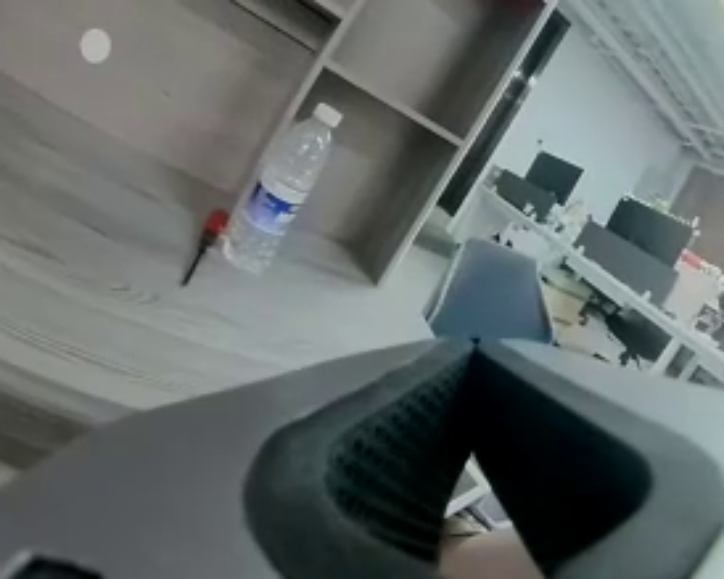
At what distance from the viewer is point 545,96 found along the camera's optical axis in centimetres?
313.0

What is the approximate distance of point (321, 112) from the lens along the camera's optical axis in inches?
16.66

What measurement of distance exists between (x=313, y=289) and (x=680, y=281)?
227.2cm

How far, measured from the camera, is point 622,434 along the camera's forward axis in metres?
0.066

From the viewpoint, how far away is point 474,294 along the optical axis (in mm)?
887

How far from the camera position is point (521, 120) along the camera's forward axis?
3.235 metres

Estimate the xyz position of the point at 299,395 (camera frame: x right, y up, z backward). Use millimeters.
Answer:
(-13, -22, -90)

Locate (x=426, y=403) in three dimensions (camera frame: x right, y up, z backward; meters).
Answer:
(0.014, -0.027, -0.098)

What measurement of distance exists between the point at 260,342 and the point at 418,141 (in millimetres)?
419

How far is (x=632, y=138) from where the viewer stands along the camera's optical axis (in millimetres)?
3491

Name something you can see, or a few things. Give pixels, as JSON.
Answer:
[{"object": "water bottle", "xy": [278, 194]}]

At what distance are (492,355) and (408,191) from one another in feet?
1.872

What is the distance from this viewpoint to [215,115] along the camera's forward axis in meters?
0.575

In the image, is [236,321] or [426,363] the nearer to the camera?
[426,363]

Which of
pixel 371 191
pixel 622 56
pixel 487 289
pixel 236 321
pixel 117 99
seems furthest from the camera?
pixel 622 56

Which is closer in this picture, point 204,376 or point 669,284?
point 204,376

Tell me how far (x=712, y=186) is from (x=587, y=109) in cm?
218.1

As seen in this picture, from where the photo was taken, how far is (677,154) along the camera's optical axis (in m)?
3.706
